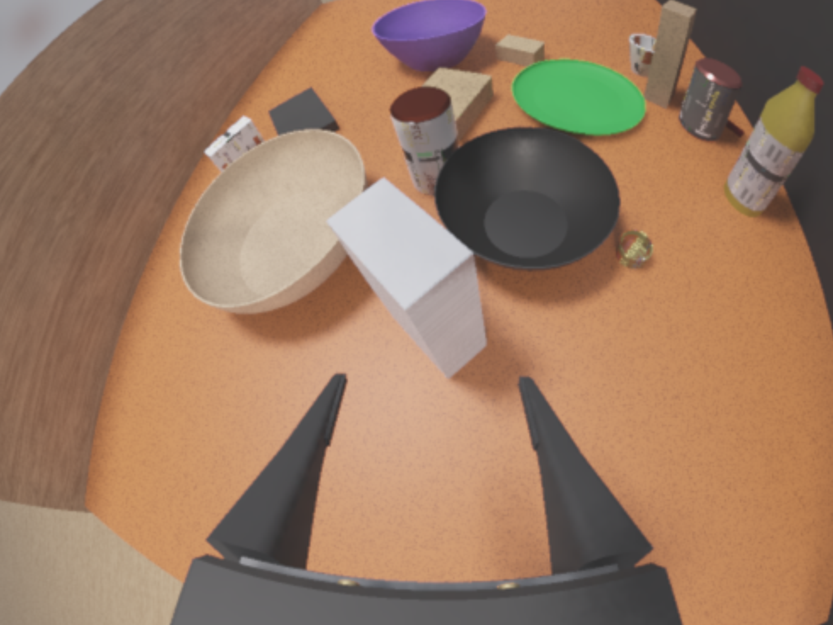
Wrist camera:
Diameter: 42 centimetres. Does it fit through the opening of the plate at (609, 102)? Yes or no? No
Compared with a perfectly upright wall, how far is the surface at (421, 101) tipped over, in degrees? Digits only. 90
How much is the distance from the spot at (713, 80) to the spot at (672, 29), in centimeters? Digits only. 9
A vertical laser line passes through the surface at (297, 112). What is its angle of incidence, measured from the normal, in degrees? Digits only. 0
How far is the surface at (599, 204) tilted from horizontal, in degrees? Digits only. 53
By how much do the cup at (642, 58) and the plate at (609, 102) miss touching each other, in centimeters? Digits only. 5
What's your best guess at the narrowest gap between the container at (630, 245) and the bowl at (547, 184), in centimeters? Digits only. 3
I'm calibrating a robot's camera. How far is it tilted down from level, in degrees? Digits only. 64
